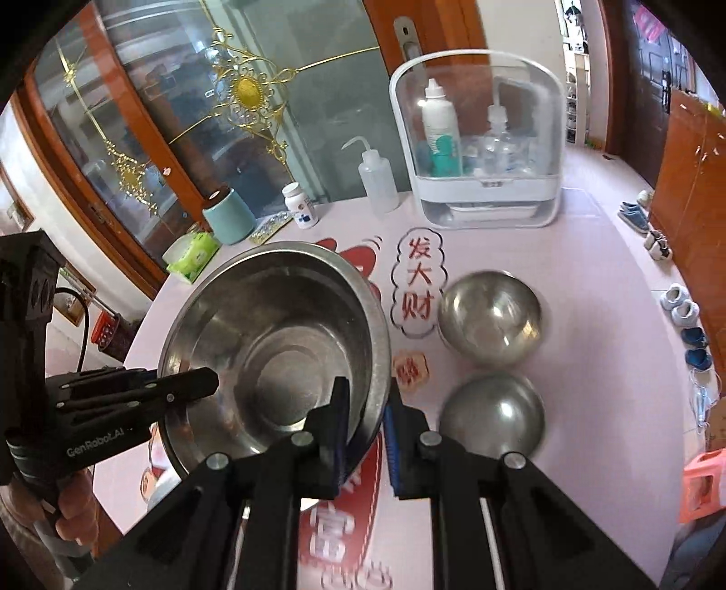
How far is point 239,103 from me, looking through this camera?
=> 43.9 cm.
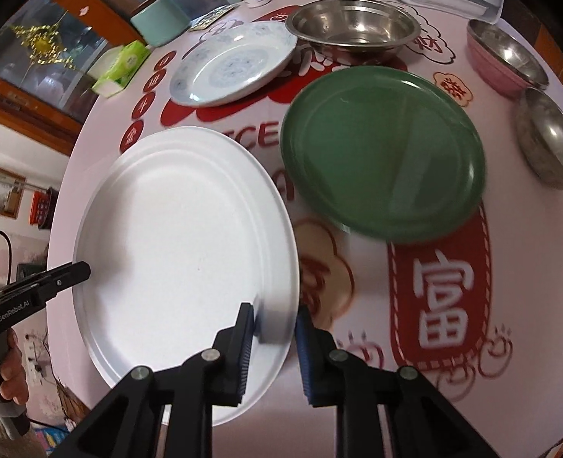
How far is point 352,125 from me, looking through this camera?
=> 18.3 cm.
